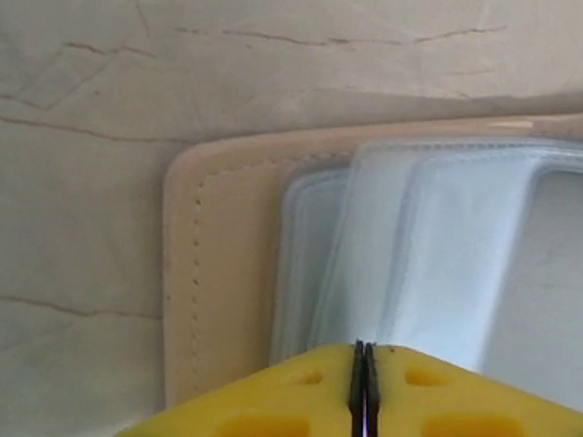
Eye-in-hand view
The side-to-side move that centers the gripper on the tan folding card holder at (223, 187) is 19 millimetres to the left.
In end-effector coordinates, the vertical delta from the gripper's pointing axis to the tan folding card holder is 31 millimetres up.
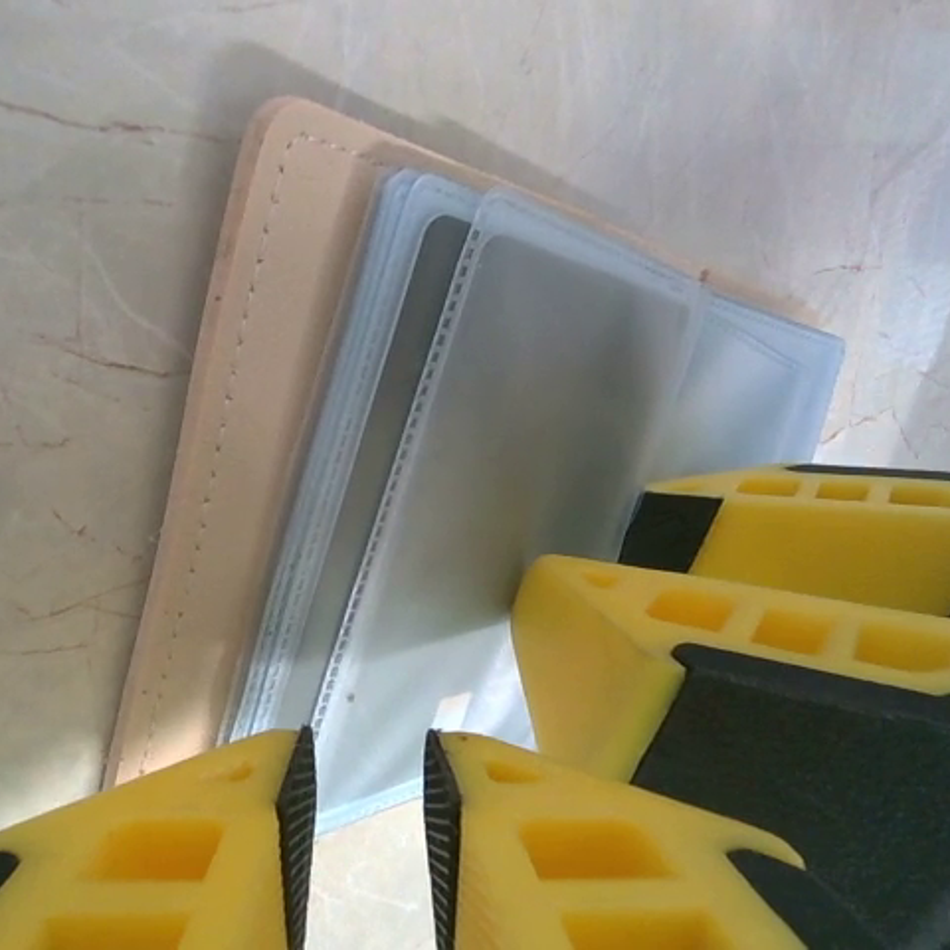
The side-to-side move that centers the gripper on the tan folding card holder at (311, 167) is 6 millimetres to the left.
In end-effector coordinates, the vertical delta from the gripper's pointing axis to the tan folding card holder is 66 millimetres up.
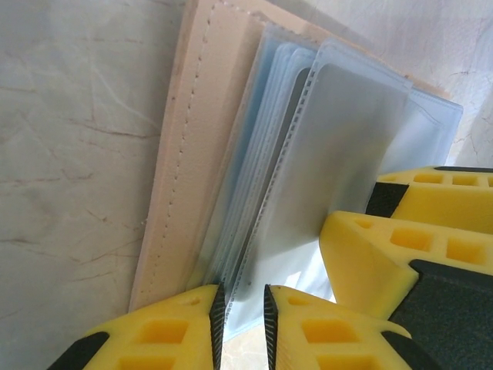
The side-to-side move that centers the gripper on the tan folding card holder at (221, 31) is 5 millimetres to the left.
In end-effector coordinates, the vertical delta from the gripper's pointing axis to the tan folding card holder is 74 millimetres up.
